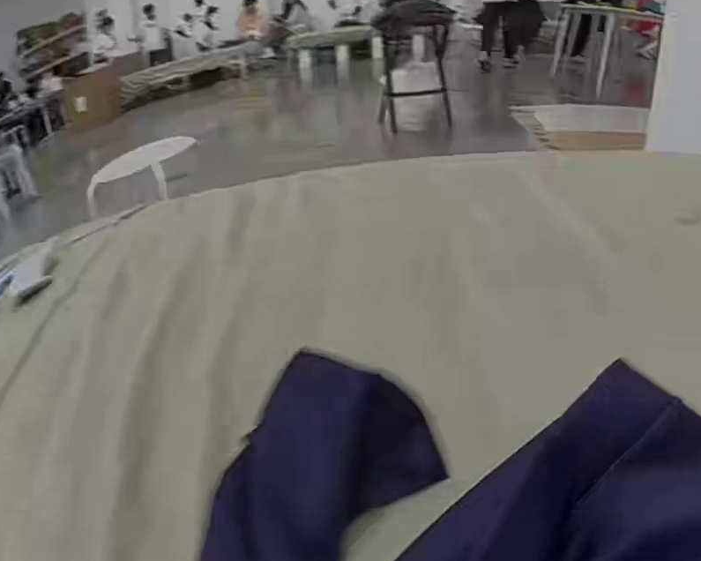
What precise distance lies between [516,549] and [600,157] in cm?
74.8

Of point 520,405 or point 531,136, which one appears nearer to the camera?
point 520,405

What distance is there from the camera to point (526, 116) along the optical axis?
2.935 m

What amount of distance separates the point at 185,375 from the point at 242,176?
7.930 ft

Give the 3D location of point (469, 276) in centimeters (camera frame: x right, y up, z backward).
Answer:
(11.4, 0.5, -48.0)

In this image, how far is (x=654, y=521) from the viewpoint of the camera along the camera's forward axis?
0.204m

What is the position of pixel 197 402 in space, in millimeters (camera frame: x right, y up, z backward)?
(-127, -90, -395)

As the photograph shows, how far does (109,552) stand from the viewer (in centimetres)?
28.9

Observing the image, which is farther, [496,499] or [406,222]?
[406,222]

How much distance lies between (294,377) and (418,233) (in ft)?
0.872

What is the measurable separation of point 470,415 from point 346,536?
11.9cm

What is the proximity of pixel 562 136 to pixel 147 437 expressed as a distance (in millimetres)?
2641

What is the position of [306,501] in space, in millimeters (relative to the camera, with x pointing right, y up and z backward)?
(-32, -127, -283)

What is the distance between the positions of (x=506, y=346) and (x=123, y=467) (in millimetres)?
314

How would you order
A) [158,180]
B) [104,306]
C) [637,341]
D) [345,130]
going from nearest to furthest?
[637,341]
[104,306]
[158,180]
[345,130]

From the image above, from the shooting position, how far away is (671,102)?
1.071 m

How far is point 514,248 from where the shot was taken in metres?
0.519

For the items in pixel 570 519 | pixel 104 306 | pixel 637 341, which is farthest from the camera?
pixel 104 306

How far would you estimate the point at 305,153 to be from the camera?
9.463ft

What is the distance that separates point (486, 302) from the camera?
1.445ft

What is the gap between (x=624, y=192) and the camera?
631 mm

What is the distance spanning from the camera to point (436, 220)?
0.606m

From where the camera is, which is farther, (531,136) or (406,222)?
(531,136)
